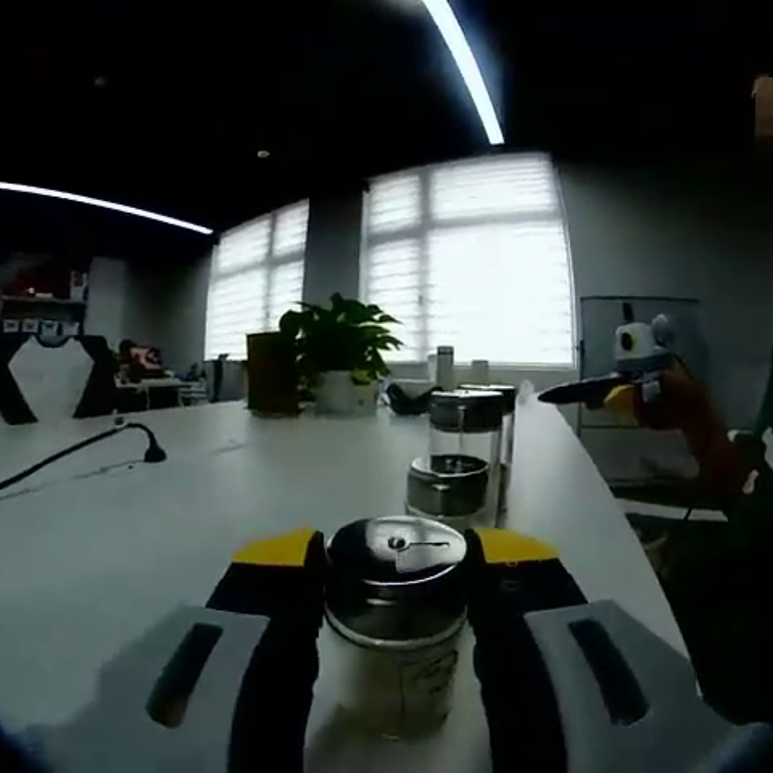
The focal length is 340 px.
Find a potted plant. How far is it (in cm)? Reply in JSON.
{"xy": [342, 338], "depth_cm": 100.1}
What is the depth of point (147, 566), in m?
0.166
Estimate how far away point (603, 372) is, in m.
1.887
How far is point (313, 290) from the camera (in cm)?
313.6
